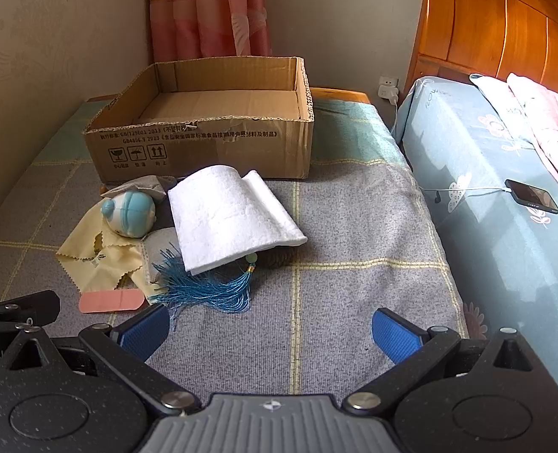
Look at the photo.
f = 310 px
Input: Tell me the distance from the viewpoint to the pink plaster at [112, 301]. Reply in plain English.
Output: The distance from the camera to the pink plaster at [112, 301] comes out to 24.0 cm.
Input: Does the blue tassel at [206, 284] lie beyond 10 cm of the camera? Return a boolean.
Output: true
Input: Estimate, in the real 3D scene, the distance from the pink plaster at [112, 301] to the folded white towel at [232, 216]. Reply in plain English.
Output: The Euclidean distance from the pink plaster at [112, 301] to the folded white towel at [232, 216] measures 12.9 cm.
Input: Looking at this photo, is the blue-white round toy at [130, 214] or point [16, 313] farther from where the picture was taken? Reply in plain English.
Output: Of the blue-white round toy at [130, 214] and point [16, 313], the one farther from the camera is the blue-white round toy at [130, 214].
Input: The grey pouch at [147, 188] or the phone at [533, 197], which one's closer? Reply in plain English.
Output: Of the grey pouch at [147, 188] and the phone at [533, 197], the one nearer the lens is the grey pouch.
Input: Let me know the depth of the folded white towel at [232, 216]. Reply in plain English.
Output: From the lens, the folded white towel at [232, 216] is about 26.3 cm away.
Input: Which sits further from the lens, point [343, 348] or the yellow cloth at [100, 258]? Reply in plain English.
Output: Ranking the yellow cloth at [100, 258] and point [343, 348] by depth, the farther comes out as the yellow cloth at [100, 258].
